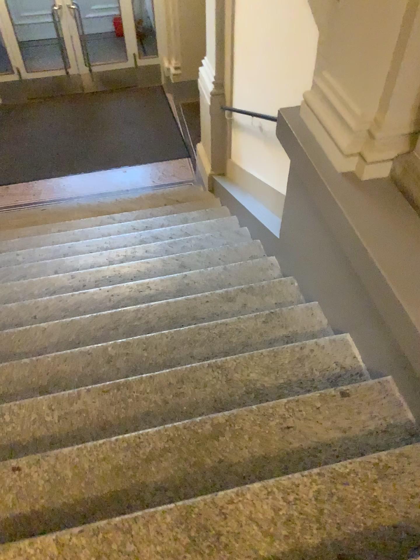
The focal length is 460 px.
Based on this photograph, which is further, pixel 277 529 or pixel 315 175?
pixel 315 175

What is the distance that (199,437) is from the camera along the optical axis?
174 cm

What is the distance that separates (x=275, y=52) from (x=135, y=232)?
195cm

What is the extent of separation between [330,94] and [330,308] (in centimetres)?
104

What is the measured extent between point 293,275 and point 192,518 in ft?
5.82

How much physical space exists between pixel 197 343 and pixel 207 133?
3.03m

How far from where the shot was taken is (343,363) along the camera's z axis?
6.95ft

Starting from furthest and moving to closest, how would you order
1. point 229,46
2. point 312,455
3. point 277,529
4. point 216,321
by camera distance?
point 229,46 → point 216,321 → point 312,455 → point 277,529

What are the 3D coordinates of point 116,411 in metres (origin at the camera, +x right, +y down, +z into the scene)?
(-0.40, 0.59, 1.99)

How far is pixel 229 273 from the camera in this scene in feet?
10.3

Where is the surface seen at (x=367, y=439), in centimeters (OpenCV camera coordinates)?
(59, 62, 172)

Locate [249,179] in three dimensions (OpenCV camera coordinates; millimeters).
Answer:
(343, -806, 3936)

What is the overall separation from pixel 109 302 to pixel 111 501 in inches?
58.3

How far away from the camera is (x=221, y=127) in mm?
4547

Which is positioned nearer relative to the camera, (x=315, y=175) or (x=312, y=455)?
(x=312, y=455)

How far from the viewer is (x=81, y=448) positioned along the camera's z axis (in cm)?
173

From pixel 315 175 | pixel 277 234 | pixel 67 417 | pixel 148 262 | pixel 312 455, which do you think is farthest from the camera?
pixel 148 262

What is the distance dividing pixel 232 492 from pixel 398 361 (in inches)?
33.4

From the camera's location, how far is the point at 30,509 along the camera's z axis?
1.58 metres

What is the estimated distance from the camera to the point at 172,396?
6.66ft

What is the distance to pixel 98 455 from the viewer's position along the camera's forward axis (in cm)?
169

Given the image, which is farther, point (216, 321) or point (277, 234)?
point (277, 234)

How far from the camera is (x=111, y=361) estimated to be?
91.8 inches
